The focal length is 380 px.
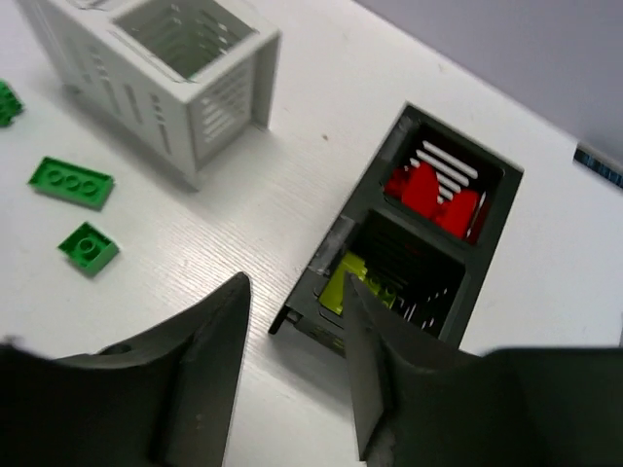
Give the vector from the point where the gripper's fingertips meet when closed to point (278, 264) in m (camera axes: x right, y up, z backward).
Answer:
(-0.025, -0.007, -0.218)

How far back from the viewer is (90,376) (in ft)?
0.147

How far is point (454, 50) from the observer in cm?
49.7

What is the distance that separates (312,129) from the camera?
43.0 centimetres

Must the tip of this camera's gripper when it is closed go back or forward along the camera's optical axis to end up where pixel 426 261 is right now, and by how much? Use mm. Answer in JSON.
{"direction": "forward", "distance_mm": 126}

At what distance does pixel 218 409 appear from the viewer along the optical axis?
0.106 m

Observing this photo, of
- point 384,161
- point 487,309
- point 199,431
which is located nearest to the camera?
point 199,431

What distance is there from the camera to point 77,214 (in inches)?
13.71

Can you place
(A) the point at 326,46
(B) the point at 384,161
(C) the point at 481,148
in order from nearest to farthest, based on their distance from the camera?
(B) the point at 384,161 < (C) the point at 481,148 < (A) the point at 326,46

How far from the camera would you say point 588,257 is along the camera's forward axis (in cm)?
44.1

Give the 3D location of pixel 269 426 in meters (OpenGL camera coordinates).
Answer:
(-0.036, -0.156, -0.316)

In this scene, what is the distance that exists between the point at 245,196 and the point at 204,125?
0.090m

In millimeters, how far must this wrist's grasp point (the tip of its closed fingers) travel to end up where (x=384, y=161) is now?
155

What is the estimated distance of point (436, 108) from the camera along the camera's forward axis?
0.477m

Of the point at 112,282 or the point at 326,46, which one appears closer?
the point at 112,282

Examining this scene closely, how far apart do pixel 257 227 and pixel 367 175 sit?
0.148 meters

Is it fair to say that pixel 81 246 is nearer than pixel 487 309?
Yes

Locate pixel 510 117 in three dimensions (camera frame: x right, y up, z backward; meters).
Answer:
(0.261, 0.160, -0.497)

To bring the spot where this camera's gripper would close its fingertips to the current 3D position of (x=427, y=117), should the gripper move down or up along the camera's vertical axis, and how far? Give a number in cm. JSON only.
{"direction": "up", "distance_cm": 11.1}

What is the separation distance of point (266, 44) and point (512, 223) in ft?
1.084

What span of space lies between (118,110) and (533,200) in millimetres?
464

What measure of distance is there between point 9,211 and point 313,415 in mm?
325

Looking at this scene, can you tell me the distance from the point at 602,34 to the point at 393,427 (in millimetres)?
511

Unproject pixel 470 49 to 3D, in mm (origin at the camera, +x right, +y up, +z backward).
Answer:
(204, 244, -485)

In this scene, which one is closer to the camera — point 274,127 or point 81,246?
point 81,246

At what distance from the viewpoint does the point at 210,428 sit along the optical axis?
9.8 centimetres

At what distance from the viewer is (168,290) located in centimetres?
34.0
